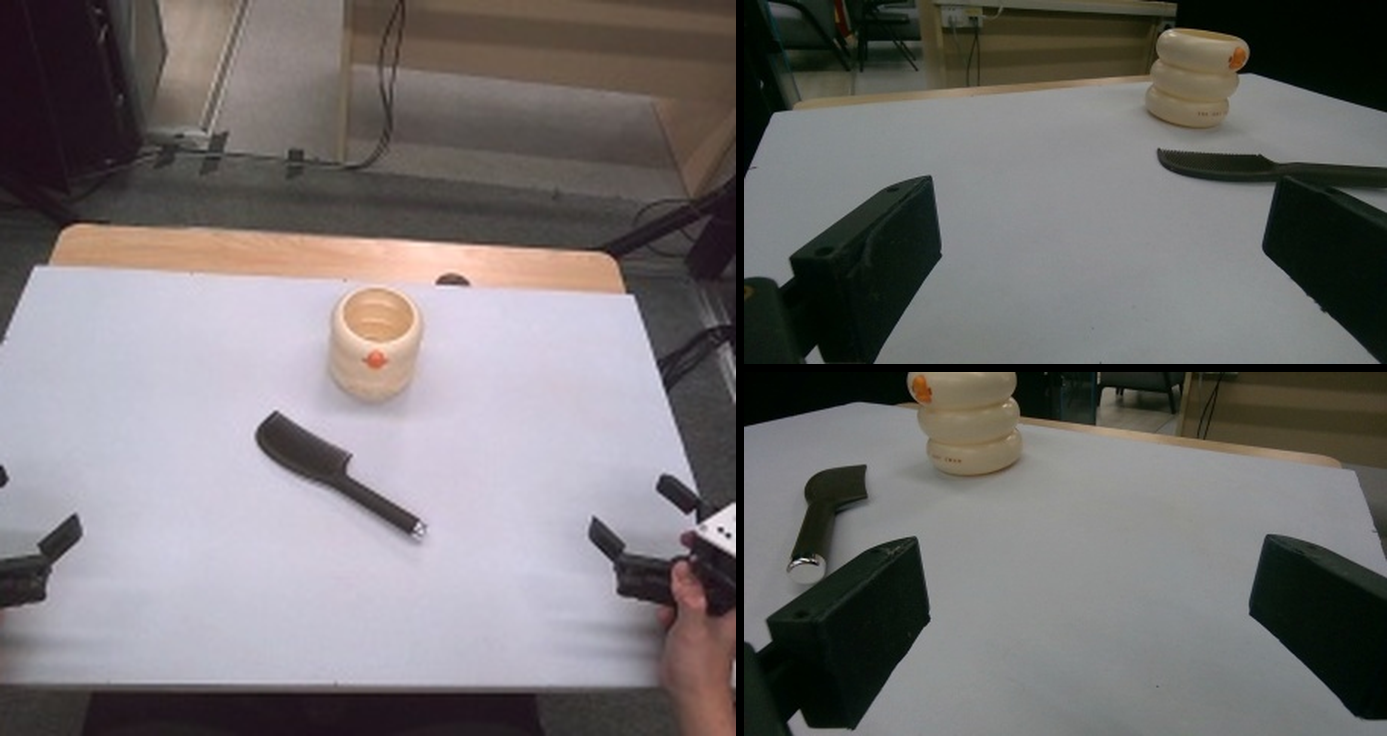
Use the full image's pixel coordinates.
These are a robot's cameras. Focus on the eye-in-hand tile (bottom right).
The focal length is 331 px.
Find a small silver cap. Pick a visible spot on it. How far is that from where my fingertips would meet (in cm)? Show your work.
Where the fingertips would meet: at (1091, 573), depth ~ 11.2 cm
Small silver cap: at (805, 566), depth ~ 20.0 cm
Ahead = object depth - fingertip depth = 20.0 - 11.2 = 8.8 cm
Right of the fingertips ~ -16.8 cm
Down from the fingertips ~ 0.2 cm
Distance = sqrt(ahead**2 + right**2 + down**2) = sqrt(8.8**2 + (-16.8)**2 + 0.2**2) = 19.0 cm
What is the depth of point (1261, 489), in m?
0.293
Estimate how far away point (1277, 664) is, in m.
0.151
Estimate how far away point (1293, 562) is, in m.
0.077
